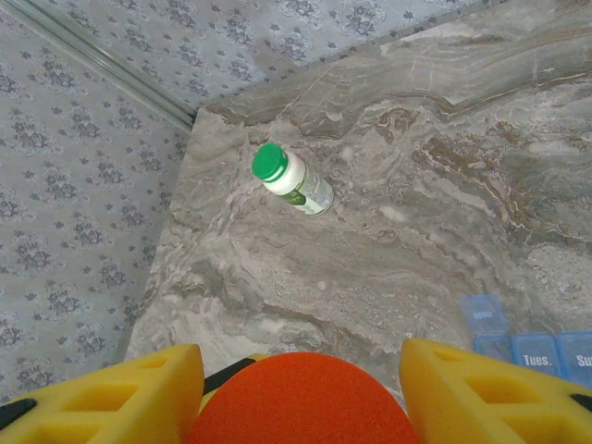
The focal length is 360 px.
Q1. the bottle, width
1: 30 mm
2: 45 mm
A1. 2

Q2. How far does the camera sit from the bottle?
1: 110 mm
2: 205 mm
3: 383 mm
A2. 3

